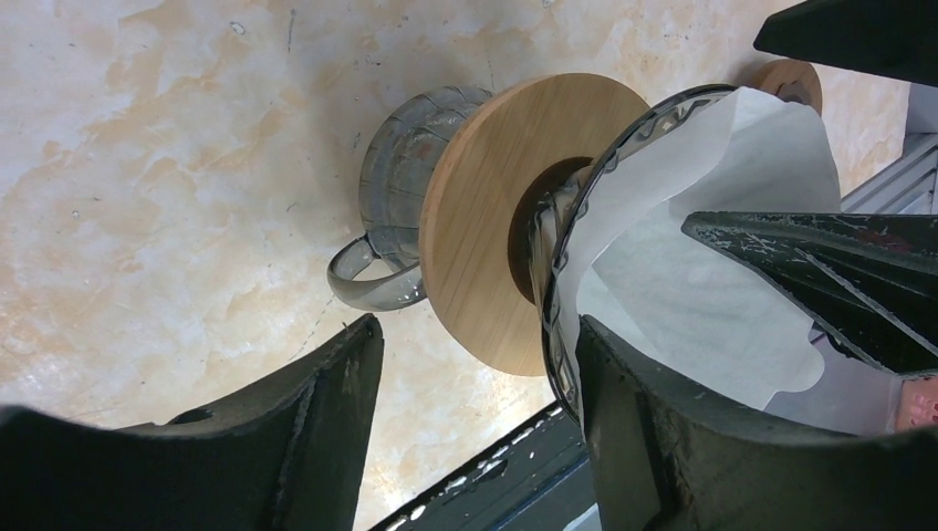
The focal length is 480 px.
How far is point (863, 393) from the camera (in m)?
0.666
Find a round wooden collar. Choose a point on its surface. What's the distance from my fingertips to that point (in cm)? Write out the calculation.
Where the fingertips would meet: at (476, 328), depth ~ 14.9 cm
Round wooden collar: at (552, 122), depth ~ 16.8 cm
Ahead = object depth - fingertip depth = 16.8 - 14.9 = 1.9 cm
Right of the fingertips ~ 2.7 cm
Down from the fingertips ~ -7.0 cm
Distance = sqrt(ahead**2 + right**2 + down**2) = sqrt(1.9**2 + 2.7**2 + (-7.0)**2) = 7.7 cm
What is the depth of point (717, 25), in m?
0.345
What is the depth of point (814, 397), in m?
0.588
